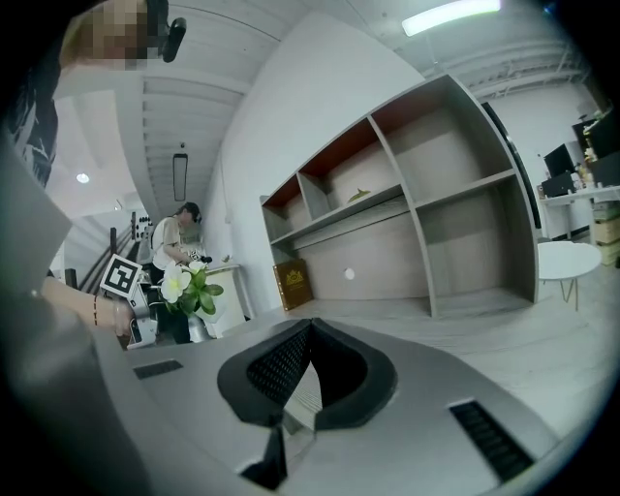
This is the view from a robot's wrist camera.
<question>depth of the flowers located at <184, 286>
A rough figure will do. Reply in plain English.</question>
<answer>By my estimate, the flowers located at <184, 286> are 0.20 m from the camera.</answer>
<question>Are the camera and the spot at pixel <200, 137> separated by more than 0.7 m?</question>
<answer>yes</answer>
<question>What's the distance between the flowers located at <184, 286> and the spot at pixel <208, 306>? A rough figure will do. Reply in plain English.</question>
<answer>Straight-line distance, the flowers located at <184, 286> to the spot at pixel <208, 306>: 0.06 m.</answer>
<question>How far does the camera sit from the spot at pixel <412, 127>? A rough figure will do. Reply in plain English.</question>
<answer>The spot at pixel <412, 127> appears at a camera distance of 0.33 m.</answer>
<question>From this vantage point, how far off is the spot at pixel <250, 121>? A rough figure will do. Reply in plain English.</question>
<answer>From the lens, the spot at pixel <250, 121> is about 1.04 m away.</answer>
